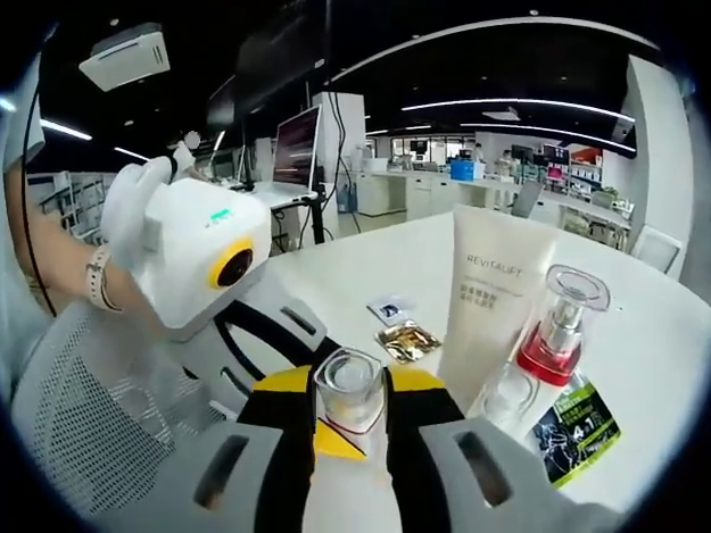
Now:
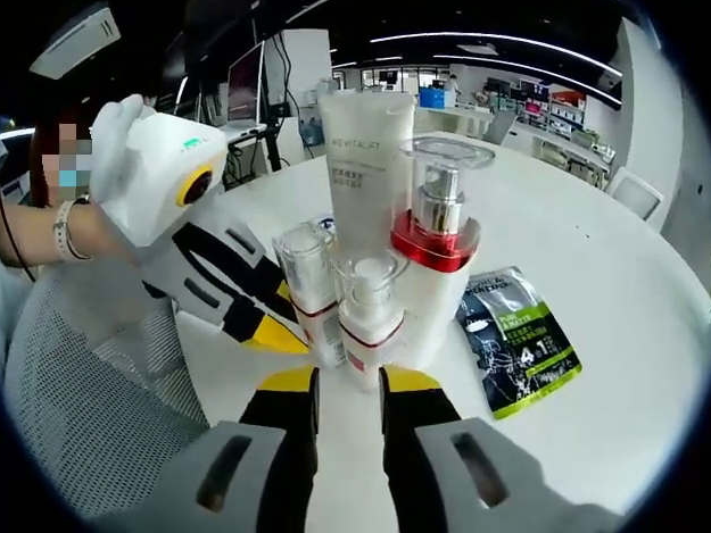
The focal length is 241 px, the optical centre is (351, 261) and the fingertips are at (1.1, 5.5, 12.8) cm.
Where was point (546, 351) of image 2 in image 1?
[593, 425]
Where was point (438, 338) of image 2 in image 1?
[523, 432]
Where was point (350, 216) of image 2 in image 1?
[475, 332]
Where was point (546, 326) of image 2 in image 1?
[592, 404]
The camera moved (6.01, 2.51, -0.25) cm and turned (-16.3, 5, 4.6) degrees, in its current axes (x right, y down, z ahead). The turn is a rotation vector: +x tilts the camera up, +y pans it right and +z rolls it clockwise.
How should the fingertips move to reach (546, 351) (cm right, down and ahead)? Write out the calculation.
Same point in image 1: (593, 425)
Lens distortion: too large to triangulate
Depth ≈ 15.8 cm
Right of the camera ≈ 18.5 cm
Down from the camera ≈ 8.6 cm
Offset = (right, down, depth) − fingertips = (18.5, 8.6, 15.8) − (1.1, 5.5, 12.8) = (17.4, 3.1, 3.0) cm
Between the fingers? no
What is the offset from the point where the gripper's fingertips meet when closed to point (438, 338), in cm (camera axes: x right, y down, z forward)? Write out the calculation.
Same point in image 1: (523, 432)
Lens distortion: too large to triangulate
Depth ≈ 14.0 cm
Right of the camera ≈ 5.6 cm
Down from the camera ≈ 4.9 cm
Offset = (right, down, depth) − fingertips = (5.6, 4.9, 14.0) − (1.1, 5.5, 12.8) = (4.5, -0.6, 1.2) cm
Between the fingers? maybe
